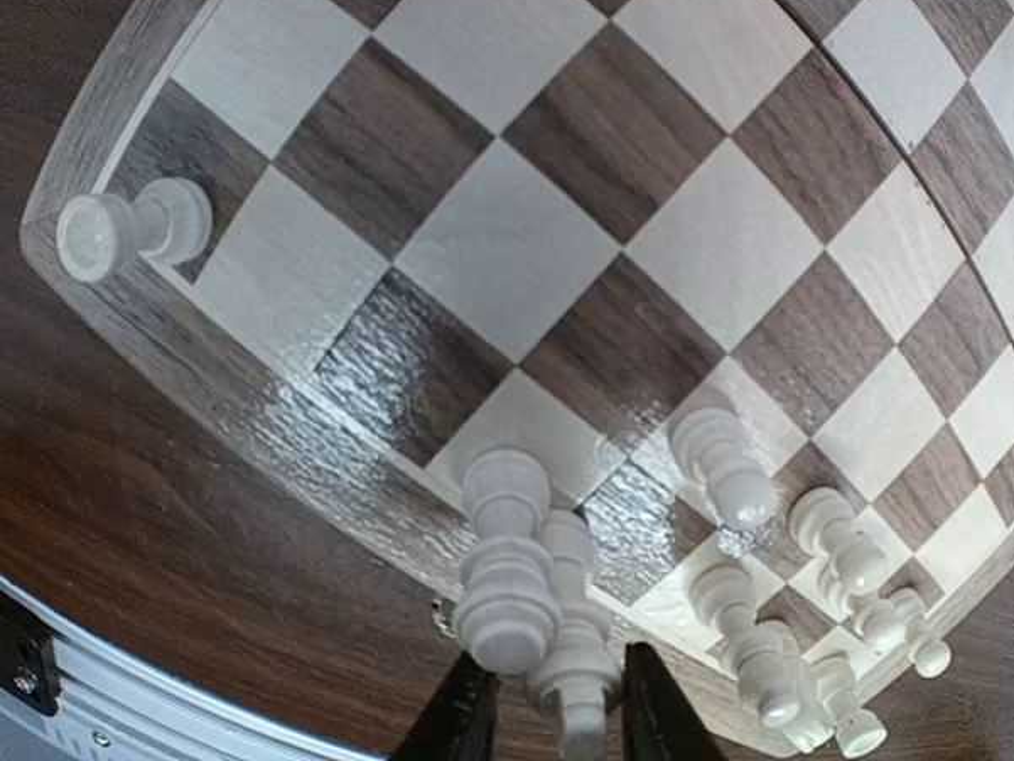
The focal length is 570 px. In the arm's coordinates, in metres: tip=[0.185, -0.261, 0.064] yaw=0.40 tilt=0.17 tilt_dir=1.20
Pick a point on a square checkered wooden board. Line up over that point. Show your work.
Square checkered wooden board: pixel (537, 196)
Going straight down, the gripper lands at: (562, 666)
Offset right in the picture ≈ -0.001 m
Offset up in the picture ≈ 0.079 m
Picture right, in the arm's axes = (cos(yaw), sin(yaw)) = (cos(0.40), sin(0.40)) = (0.921, 0.389)
Picture up, in the arm's axes = (-sin(yaw), cos(yaw)) = (-0.389, 0.921)
Move = offset right · picture right + offset up · picture up = -0.001 · (0.921, 0.389) + 0.079 · (-0.389, 0.921) = (-0.032, 0.072) m
Goal = tip + move = (0.185, -0.261) + (-0.032, 0.072) = (0.153, -0.189) m
Distance to move = √((-0.032)² + 0.072²) = 0.079 m
Already lined up (within 0.02 m)? 0.079 ≥ 0.02, so no
